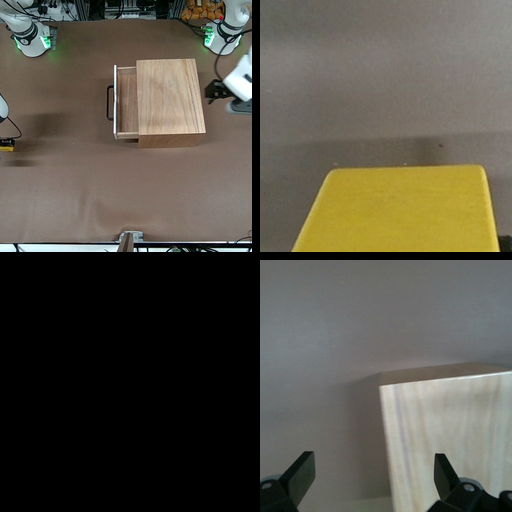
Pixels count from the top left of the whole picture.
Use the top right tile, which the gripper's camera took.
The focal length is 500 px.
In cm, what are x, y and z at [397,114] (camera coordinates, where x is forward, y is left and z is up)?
(19.2, -0.5, 0.5)

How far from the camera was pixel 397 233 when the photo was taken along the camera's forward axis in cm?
13.0

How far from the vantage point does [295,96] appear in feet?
0.633

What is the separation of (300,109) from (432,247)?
0.091 m

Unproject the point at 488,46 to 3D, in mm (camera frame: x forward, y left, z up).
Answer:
(180, -38, 30)

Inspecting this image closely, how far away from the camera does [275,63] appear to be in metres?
0.189

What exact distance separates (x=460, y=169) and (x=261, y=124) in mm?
83

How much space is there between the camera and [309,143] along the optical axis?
0.653ft

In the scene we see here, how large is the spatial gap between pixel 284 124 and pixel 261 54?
1.12 inches

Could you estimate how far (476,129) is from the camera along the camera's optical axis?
191 mm

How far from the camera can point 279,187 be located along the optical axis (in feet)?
0.676

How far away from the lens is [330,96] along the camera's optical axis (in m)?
0.192

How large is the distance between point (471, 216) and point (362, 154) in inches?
2.90

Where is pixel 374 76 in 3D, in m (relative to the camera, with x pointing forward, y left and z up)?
(0.187, 0.004, 0.019)

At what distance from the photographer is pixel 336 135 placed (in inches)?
7.75

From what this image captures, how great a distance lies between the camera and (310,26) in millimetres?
183
